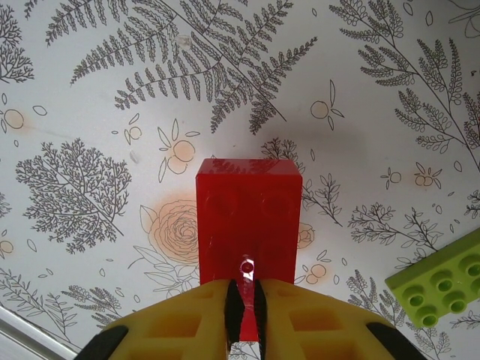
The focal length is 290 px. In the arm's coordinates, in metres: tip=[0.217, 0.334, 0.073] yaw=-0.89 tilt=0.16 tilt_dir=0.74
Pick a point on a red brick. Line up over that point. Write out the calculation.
Red brick: pixel (249, 218)
Spot straight below the gripper: (245, 279)
Gap right in the picture ≈ 0.001 m
Gap up in the picture ≈ 0.022 m
Picture right, in the arm's axes = (cos(yaw), sin(yaw)) = (cos(-0.89), sin(-0.89)) = (0.629, -0.777)
Picture up, in the arm's axes = (-sin(yaw), cos(yaw)) = (0.777, 0.629)
Move = gap right × picture right + gap up × picture up = 0.001 × (0.629, -0.777) + 0.022 × (0.777, 0.629) = (0.018, 0.013) m
New position = tip + move = (0.217, 0.334) + (0.018, 0.013) = (0.235, 0.347) m
Distance to move = √(0.018² + 0.013²) = 0.022 m
Lined up before moving (within 0.02 m)? 0.022 ≥ 0.02, so no
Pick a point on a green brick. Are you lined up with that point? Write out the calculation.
Green brick: pixel (443, 285)
Spot straight below the gripper: (245, 279)
Gap right in the picture ≈ 0.103 m
Gap up in the picture ≈ -0.036 m
Picture right, in the arm's axes = (cos(yaw), sin(yaw)) = (cos(-0.89), sin(-0.89)) = (0.629, -0.777)
Picture up, in the arm's axes = (-sin(yaw), cos(yaw)) = (0.777, 0.629)
Move = gap right × picture right + gap up × picture up = 0.103 × (0.629, -0.777) + (-0.036) × (0.777, 0.629) = (0.037, -0.103) m
New position = tip + move = (0.217, 0.334) + (0.037, -0.103) = (0.254, 0.231) m
Distance to move = √(0.037² + (-0.103)²) = 0.109 m
Lined up (within 0.02 m)? 0.109 ≥ 0.02, so no
